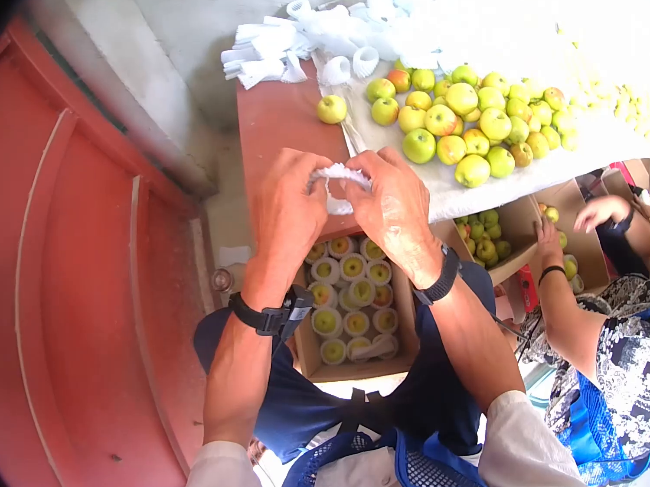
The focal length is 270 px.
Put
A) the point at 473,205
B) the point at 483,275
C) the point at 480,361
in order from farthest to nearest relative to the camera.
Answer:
1. the point at 473,205
2. the point at 483,275
3. the point at 480,361

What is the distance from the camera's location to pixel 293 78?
1.985 feet

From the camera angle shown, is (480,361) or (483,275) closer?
(480,361)

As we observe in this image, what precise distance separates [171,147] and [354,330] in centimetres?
79.2

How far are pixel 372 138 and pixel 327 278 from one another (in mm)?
404

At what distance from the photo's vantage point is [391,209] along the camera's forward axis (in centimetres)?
26.7

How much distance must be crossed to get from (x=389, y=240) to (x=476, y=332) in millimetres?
151

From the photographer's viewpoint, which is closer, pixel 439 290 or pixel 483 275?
pixel 439 290

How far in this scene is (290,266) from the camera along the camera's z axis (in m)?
0.279

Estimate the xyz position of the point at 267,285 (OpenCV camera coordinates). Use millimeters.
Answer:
(-61, 44, 275)

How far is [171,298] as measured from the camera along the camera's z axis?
626 millimetres

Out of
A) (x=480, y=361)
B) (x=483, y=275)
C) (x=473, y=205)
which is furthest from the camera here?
(x=473, y=205)

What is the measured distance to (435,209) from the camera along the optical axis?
0.436 meters

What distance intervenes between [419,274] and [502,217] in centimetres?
67.0

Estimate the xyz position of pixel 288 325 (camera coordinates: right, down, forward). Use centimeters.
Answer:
(-4.9, 10.6, 33.4)

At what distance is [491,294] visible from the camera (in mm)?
343

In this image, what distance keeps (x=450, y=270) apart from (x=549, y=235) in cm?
54.7

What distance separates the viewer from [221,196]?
1.046 metres

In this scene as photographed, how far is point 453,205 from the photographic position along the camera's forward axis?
0.438 metres

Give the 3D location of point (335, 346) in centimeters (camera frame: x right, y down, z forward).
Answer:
(2.8, 29.6, 72.5)

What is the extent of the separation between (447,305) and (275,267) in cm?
19.1

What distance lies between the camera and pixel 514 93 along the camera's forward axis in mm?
437
